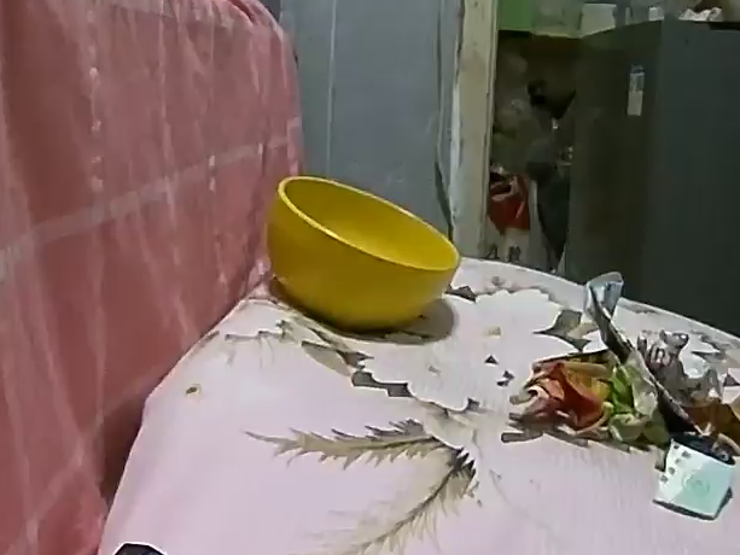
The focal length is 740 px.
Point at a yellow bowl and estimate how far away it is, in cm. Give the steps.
Pixel: (360, 261)
Opposite edges: (268, 220), (436, 297)
Size in pixels = sqrt((436 - 268)^2 + (297 - 220)^2) = 185 px
Actual size ≈ 12.2 cm
Distance = focal length * actual size / size in pixels = 740 * 12.2 / 185 = 48.8 cm
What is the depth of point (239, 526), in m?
0.278
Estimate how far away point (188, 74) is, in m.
0.431
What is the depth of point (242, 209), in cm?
56.1
